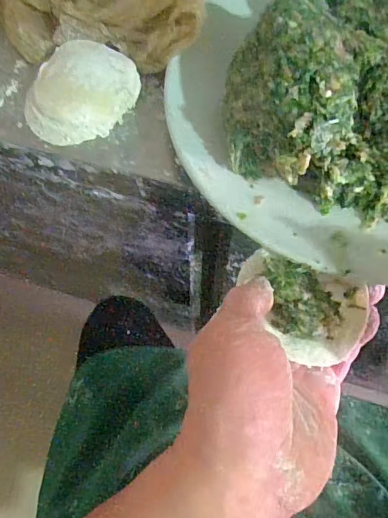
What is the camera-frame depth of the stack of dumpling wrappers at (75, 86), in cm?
34.0
